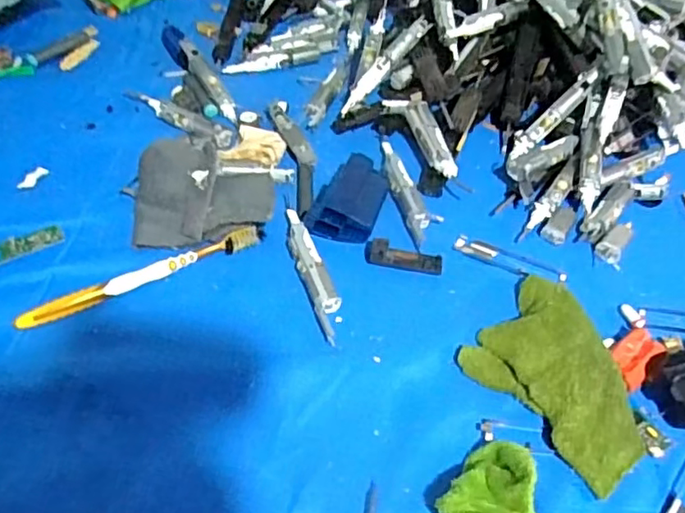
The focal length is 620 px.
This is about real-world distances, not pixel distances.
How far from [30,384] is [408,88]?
1.394ft

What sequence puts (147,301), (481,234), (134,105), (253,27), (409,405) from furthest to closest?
(253,27)
(134,105)
(481,234)
(147,301)
(409,405)

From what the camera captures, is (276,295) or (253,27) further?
(253,27)

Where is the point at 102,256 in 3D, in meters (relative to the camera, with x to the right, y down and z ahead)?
(-0.185, 0.000, 0.481)

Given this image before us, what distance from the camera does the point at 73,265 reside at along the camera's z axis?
1.559 feet

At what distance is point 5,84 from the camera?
620mm

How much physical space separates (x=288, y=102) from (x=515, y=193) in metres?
0.250

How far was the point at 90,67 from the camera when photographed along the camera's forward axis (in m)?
0.643

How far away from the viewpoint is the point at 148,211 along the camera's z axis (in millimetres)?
502

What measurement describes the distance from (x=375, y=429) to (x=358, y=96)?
0.337 metres

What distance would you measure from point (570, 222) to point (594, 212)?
0.023 m

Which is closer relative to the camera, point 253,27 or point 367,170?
point 367,170

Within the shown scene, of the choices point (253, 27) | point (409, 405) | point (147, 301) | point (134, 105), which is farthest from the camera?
point (253, 27)

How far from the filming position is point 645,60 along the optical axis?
1.830ft

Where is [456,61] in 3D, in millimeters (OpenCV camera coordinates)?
(116, -198, 625)

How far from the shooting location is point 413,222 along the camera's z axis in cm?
51.2

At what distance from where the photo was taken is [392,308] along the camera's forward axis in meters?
0.465

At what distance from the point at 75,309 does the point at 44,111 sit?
0.251m

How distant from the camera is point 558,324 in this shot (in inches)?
16.96

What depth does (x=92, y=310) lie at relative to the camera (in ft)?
1.468

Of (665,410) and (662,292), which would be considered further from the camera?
(662,292)

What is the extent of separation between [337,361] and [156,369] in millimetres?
122

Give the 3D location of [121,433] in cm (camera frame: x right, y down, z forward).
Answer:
(-13.7, 11.0, 38.7)
